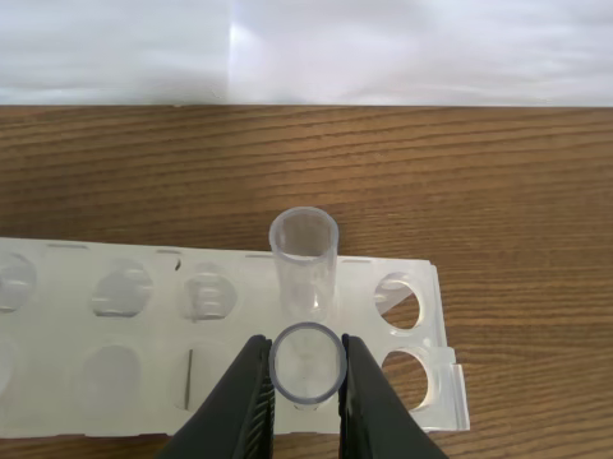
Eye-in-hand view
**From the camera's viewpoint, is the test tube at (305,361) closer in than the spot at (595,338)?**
yes

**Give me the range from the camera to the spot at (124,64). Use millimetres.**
237 mm

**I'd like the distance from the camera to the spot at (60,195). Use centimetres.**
23 cm

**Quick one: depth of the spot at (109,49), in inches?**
9 in

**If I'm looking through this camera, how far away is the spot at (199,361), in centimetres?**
12 cm

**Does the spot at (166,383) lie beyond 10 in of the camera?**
no

